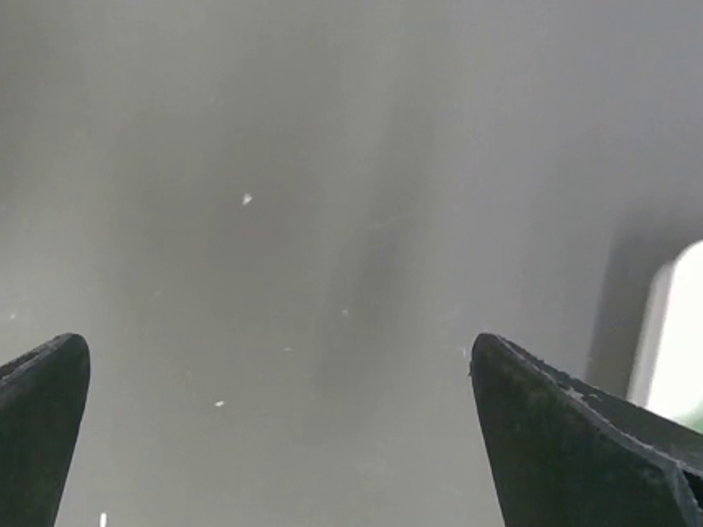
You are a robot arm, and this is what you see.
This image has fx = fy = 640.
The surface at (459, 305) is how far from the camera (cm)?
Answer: 31.6 cm
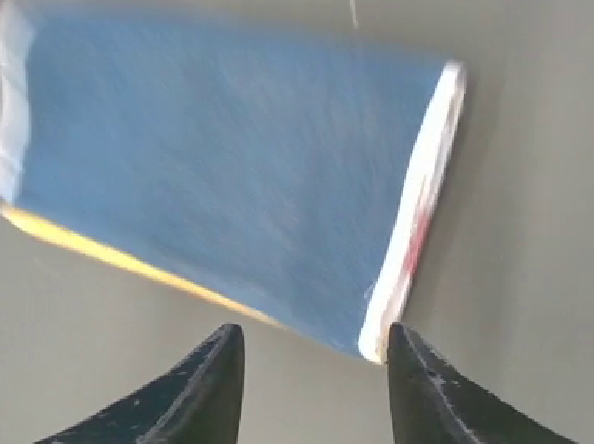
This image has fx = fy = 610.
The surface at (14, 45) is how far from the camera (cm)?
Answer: 37.9 cm
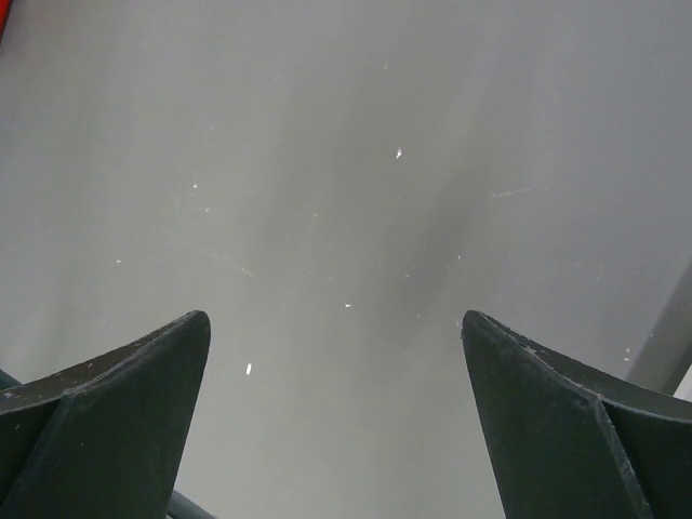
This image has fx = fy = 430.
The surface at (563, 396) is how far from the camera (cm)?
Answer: 8.3 cm
